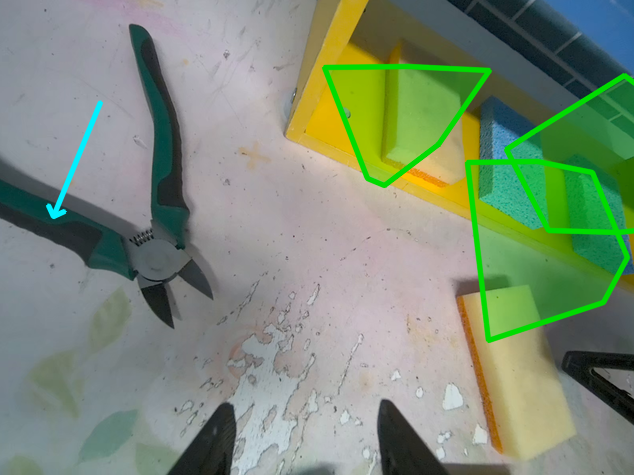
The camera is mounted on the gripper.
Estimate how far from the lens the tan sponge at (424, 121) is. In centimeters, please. 22.1 cm
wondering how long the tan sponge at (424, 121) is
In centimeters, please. 11.4 cm
